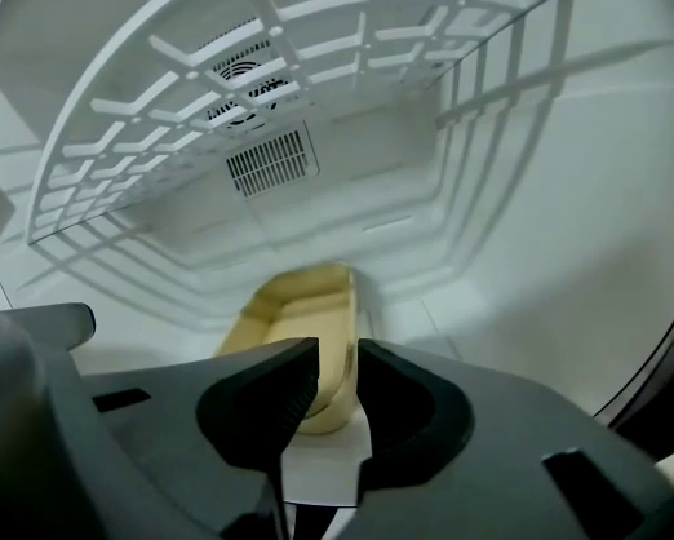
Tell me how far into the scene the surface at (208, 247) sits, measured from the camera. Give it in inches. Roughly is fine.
9 in
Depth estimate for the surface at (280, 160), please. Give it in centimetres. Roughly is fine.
18 cm
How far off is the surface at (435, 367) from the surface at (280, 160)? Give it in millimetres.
217 mm
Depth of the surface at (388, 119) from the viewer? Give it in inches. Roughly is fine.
6 in
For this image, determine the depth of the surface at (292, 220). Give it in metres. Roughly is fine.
0.22 m
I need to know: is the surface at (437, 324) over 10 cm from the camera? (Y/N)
Y
